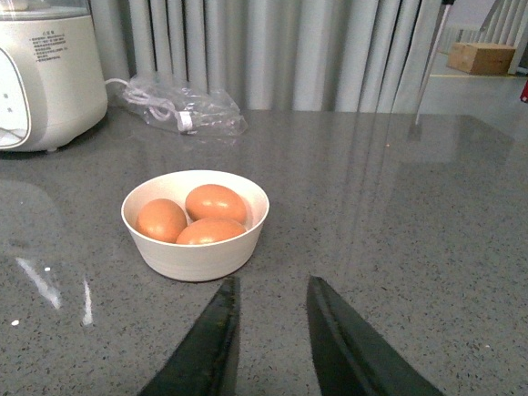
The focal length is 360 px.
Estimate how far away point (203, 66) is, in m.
0.678
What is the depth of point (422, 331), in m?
0.247
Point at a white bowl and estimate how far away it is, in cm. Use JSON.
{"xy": [205, 262], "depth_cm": 26.3}
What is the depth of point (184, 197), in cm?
34.4
